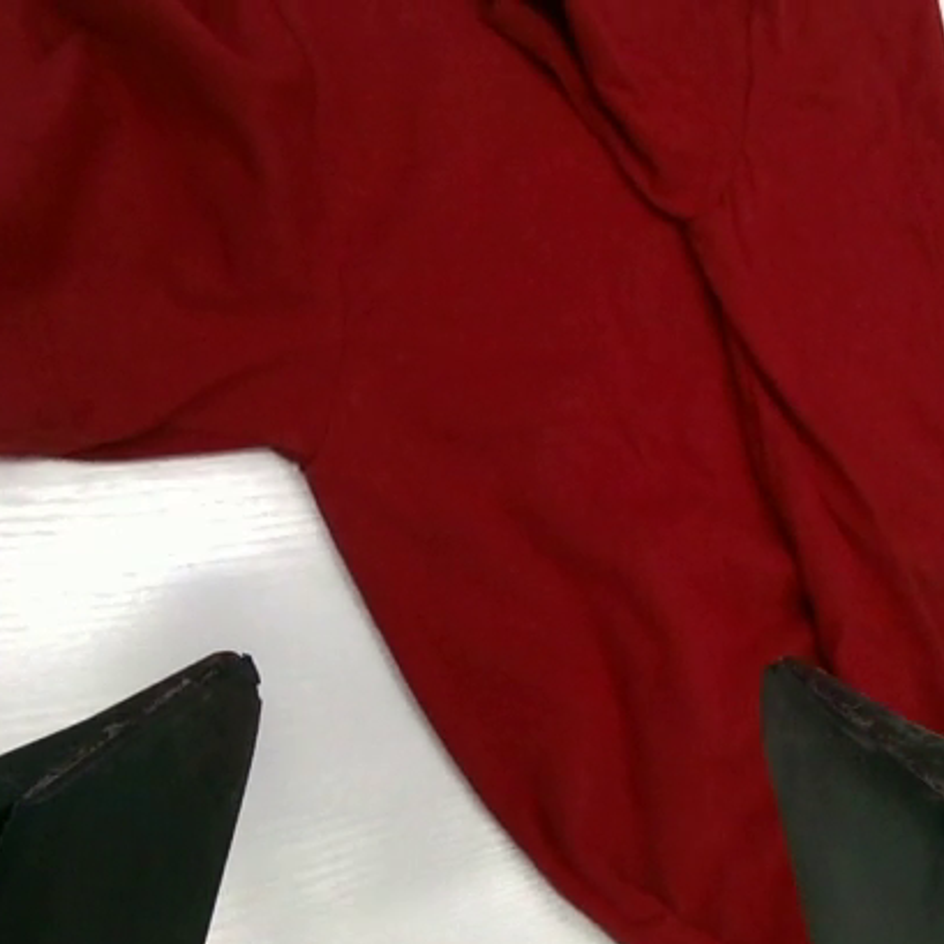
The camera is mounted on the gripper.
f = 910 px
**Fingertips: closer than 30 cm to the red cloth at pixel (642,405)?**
yes

